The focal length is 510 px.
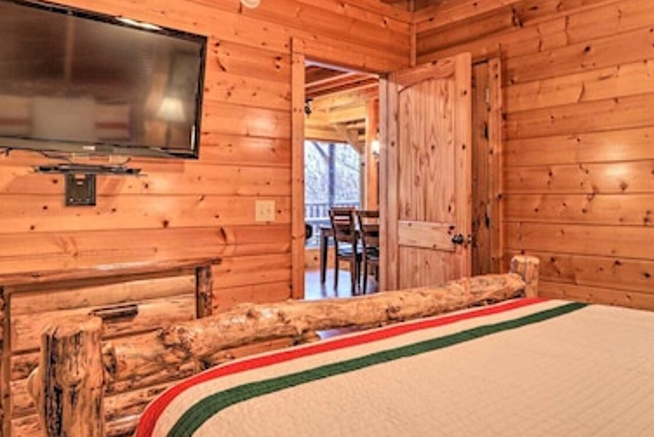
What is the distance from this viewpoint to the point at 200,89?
9.06 feet

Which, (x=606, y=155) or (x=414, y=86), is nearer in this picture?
(x=606, y=155)

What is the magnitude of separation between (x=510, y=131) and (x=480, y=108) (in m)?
0.29

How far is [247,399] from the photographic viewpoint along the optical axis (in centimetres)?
104

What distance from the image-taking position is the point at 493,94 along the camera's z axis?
3255 mm

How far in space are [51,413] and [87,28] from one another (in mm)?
1874

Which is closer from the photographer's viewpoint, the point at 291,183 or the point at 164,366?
the point at 164,366

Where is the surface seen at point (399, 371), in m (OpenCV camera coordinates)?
(0.17, 0.34, 1.18)

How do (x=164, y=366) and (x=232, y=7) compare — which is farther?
(x=232, y=7)

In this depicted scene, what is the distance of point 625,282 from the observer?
265 centimetres

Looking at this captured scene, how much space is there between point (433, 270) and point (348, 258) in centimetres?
328

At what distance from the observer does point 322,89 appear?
7.25m

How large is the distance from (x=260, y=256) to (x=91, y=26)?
4.86 ft

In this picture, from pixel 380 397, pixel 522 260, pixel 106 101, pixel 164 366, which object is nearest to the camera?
pixel 380 397

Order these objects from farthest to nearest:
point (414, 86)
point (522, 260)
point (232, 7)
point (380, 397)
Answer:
point (414, 86)
point (232, 7)
point (522, 260)
point (380, 397)

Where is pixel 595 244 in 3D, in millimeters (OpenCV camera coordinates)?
(1522, 145, 2771)

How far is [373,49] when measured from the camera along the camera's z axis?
3626 millimetres

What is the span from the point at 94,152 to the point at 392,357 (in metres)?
1.84

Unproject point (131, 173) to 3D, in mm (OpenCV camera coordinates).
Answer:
(-944, -235, 2639)

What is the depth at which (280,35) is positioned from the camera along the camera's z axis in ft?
10.3

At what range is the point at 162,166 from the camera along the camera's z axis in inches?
109

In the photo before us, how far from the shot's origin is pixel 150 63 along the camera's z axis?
2594 millimetres

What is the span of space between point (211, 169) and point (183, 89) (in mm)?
465
